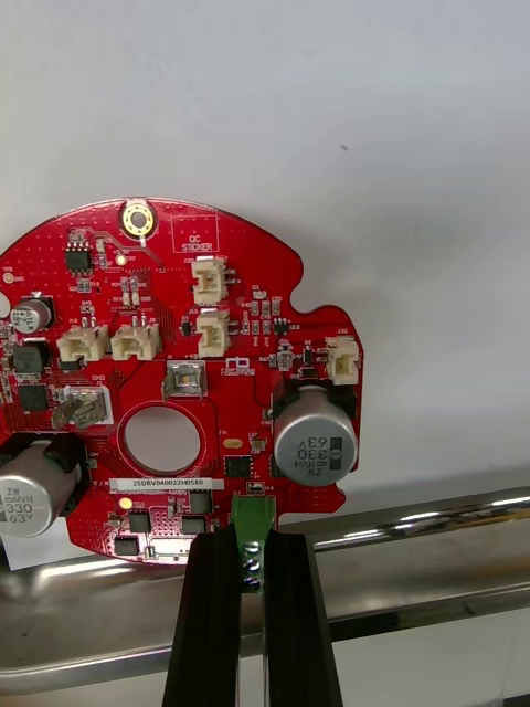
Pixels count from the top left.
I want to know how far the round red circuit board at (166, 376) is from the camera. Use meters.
0.107

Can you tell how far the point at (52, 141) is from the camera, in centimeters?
10.0

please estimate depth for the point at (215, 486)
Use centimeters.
11.8

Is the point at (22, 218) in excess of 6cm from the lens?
Yes.

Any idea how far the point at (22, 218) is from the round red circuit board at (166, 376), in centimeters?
5.2

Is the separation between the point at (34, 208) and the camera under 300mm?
Yes.

